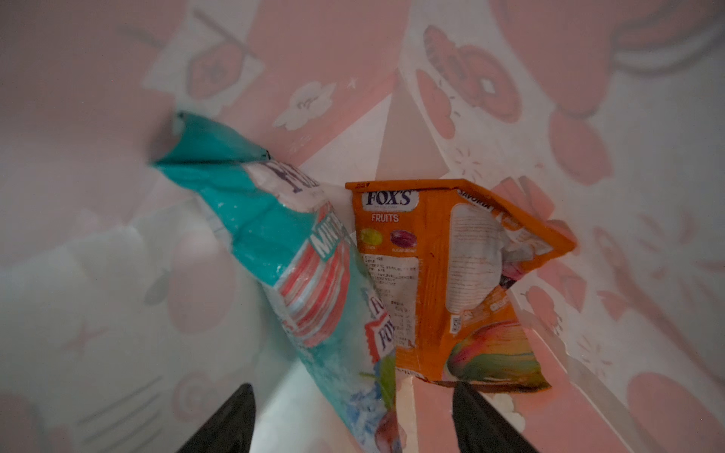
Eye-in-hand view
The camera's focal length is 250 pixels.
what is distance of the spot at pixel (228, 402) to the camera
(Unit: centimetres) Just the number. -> 8.2
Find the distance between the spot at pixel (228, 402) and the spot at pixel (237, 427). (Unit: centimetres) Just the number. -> 0.9
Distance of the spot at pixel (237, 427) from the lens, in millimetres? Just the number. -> 76
